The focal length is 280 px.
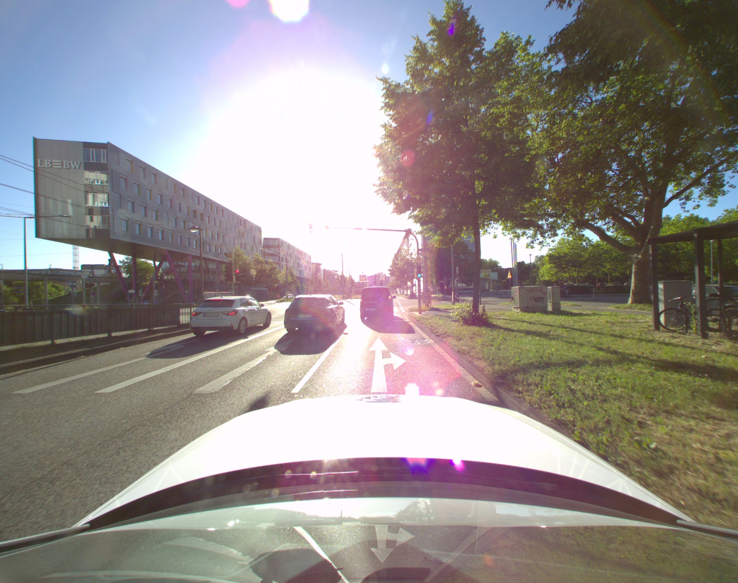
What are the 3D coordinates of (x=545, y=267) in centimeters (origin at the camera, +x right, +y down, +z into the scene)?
(4453, -577, 7155)

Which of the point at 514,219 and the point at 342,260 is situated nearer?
the point at 514,219

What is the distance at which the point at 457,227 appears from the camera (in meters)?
11.8

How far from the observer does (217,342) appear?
341 inches

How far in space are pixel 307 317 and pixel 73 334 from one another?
20.0 ft

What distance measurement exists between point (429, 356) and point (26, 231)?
39296mm

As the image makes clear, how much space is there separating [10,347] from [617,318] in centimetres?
1769

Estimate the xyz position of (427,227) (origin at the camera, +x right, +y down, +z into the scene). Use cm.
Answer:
(263, -303, 1356)

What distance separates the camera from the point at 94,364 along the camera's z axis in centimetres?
604

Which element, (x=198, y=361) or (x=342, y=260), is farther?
(x=342, y=260)

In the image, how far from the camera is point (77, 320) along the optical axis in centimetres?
736

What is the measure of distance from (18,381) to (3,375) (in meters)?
1.08

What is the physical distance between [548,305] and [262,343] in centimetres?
1403

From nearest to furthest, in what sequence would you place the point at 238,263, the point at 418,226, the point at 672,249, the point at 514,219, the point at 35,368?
1. the point at 35,368
2. the point at 514,219
3. the point at 418,226
4. the point at 672,249
5. the point at 238,263

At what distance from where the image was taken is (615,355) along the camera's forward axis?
5.10 metres

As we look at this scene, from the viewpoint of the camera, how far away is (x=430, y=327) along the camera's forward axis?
9.98 metres

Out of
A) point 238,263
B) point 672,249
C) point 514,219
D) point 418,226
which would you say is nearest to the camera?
point 514,219

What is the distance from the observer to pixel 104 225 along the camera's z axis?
155 ft

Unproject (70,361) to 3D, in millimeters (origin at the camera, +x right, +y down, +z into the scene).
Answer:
(-7030, 1633, 6383)

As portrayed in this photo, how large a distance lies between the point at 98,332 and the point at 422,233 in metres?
11.2

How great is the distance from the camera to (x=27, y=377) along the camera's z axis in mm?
5088

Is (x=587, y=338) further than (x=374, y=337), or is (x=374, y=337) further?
(x=374, y=337)

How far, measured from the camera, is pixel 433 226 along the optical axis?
527 inches
